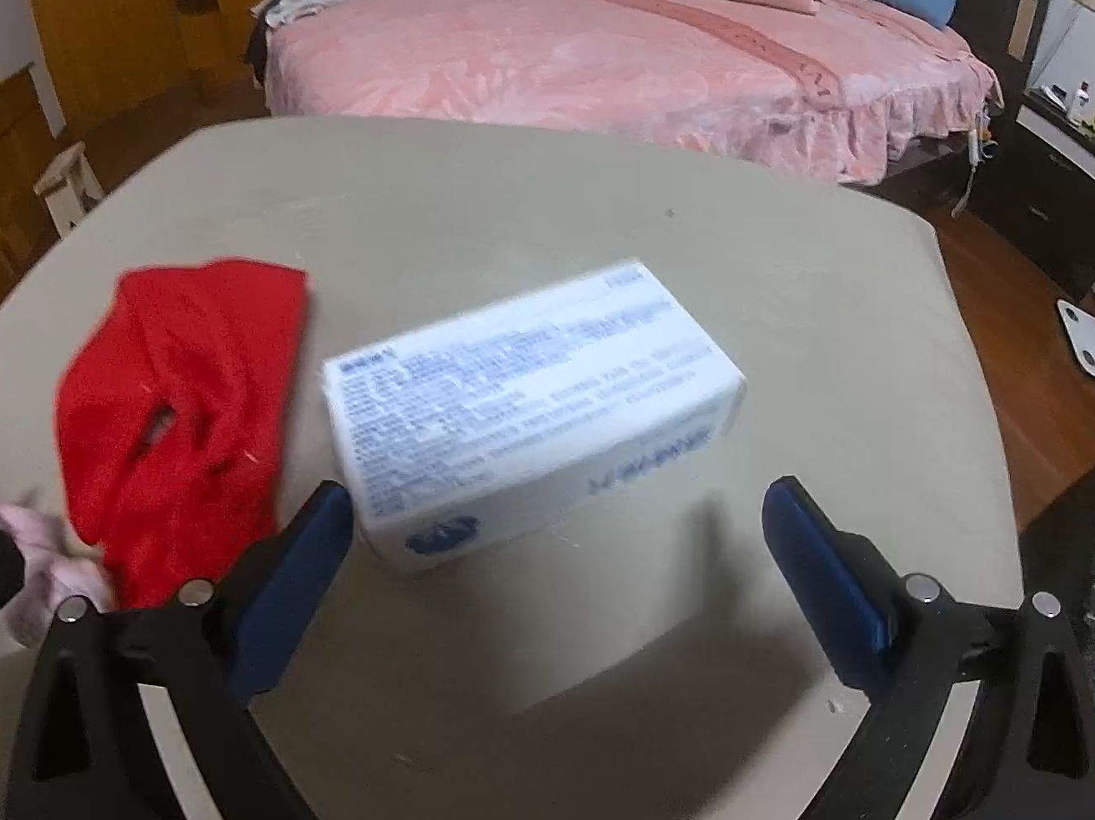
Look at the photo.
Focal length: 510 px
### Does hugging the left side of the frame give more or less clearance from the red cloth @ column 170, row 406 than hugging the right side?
less

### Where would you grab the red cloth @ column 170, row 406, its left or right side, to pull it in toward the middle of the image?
right

